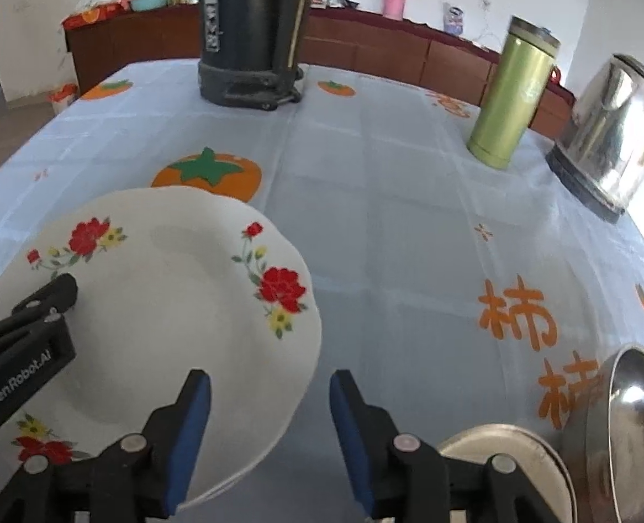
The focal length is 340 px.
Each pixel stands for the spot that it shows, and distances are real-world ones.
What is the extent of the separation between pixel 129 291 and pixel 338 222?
0.490 ft

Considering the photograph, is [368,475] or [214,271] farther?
[214,271]

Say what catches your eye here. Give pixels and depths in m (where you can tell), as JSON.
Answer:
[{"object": "green flask", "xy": [508, 93], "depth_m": 0.302}, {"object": "steel bowl", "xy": [636, 445]}, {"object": "steel kettle", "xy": [614, 132]}]

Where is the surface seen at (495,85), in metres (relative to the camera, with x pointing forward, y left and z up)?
(0.311, -0.205, 0.202)

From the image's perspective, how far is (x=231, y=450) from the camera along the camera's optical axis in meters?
0.10

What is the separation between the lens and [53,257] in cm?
15.1

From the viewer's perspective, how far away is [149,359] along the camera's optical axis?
150 millimetres

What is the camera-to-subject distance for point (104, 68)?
1.76 m

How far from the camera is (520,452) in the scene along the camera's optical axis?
0.11 meters

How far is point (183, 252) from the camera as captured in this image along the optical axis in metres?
0.18

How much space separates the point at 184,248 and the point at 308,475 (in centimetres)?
14.0

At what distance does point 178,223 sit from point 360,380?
0.444 ft

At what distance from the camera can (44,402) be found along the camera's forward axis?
108 mm

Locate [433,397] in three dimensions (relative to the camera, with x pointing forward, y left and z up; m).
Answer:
(0.168, -0.063, -0.072)

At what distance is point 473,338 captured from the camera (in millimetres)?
197

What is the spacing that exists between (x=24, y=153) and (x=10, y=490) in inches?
16.24

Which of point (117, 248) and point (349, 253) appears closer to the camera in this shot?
point (117, 248)

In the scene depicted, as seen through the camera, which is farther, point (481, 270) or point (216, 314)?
point (481, 270)
